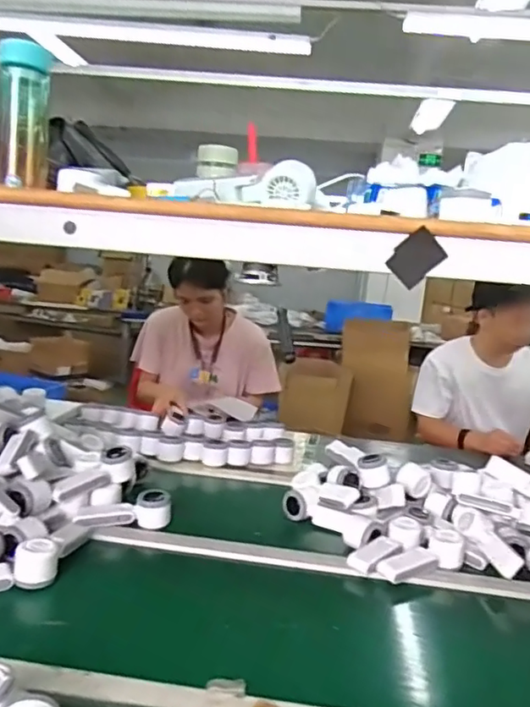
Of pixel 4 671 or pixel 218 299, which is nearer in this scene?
pixel 4 671

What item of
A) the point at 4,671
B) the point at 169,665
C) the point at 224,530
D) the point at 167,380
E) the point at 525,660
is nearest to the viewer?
the point at 4,671

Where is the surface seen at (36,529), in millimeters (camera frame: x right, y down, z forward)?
(-353, 274, 911)

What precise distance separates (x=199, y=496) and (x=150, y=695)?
63.2 cm

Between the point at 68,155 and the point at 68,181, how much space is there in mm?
324

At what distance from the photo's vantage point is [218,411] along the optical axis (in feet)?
5.239

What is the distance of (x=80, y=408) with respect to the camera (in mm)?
1551

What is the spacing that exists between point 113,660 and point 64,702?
511mm

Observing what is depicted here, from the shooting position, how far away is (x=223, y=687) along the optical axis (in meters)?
0.660

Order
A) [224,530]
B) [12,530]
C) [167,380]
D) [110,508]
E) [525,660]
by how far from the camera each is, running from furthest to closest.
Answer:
[167,380] > [525,660] > [224,530] > [110,508] > [12,530]

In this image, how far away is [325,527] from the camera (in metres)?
1.058

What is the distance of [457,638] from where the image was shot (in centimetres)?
145.0

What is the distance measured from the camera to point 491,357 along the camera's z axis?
1.809 metres

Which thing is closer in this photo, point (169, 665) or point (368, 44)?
point (169, 665)

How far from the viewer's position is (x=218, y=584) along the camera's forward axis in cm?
117.8

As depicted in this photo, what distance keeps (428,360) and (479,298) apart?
0.254 meters

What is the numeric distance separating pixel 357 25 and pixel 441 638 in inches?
61.37

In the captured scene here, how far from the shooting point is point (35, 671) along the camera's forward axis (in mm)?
632

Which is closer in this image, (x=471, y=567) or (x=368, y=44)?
(x=471, y=567)

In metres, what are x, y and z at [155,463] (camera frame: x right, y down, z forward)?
(-0.239, 0.239, 1.278)

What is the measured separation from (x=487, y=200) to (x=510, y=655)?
4.057 feet

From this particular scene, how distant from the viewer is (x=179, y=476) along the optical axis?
1.308 meters

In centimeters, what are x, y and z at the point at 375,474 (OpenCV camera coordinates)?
(21.4, 23.4, 112.5)
